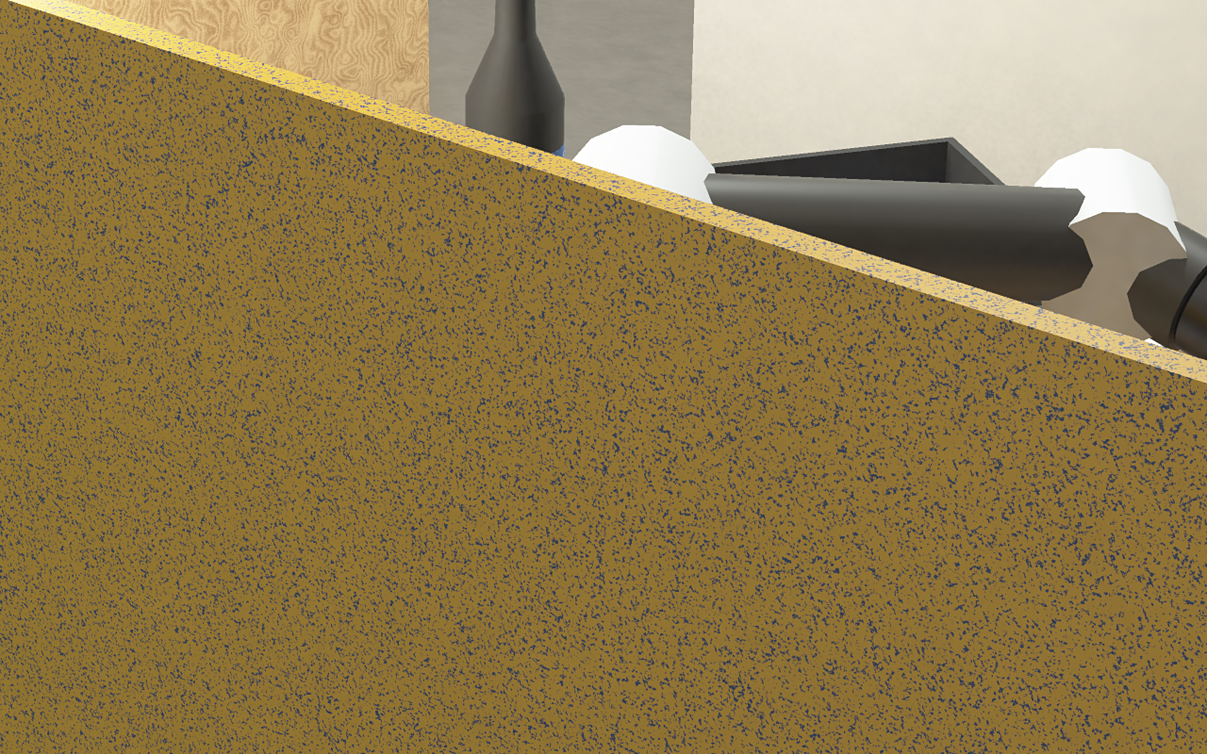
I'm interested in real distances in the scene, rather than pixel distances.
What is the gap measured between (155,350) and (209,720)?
24.1 centimetres

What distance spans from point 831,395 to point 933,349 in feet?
0.223

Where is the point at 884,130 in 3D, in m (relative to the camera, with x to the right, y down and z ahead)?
(0.245, -0.215, 2.720)

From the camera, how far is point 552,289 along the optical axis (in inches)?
62.00

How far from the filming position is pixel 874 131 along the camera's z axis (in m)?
2.727

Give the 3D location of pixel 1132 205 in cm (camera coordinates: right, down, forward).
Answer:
(31.9, -10.3, 187.7)

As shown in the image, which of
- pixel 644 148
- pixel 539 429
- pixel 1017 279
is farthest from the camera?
pixel 1017 279

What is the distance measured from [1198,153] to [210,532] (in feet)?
3.434

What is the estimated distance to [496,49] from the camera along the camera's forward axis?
2.349 m

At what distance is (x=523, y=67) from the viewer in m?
2.345

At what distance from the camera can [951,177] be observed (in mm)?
2358

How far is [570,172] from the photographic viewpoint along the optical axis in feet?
5.080

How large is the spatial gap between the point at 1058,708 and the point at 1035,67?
1.216 metres

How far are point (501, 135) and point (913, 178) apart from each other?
1.028 ft

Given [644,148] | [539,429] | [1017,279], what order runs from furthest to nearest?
[1017,279] → [644,148] → [539,429]

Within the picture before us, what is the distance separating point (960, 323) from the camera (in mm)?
1422

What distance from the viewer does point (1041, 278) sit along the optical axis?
1872mm

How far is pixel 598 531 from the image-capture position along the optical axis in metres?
1.615

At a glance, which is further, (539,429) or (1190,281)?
(1190,281)

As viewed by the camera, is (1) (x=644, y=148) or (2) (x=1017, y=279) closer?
(1) (x=644, y=148)

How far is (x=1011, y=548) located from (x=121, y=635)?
0.668 m

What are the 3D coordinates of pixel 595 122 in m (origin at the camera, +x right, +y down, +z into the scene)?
(-0.013, -0.412, 5.043)

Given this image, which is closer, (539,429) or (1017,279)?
(539,429)
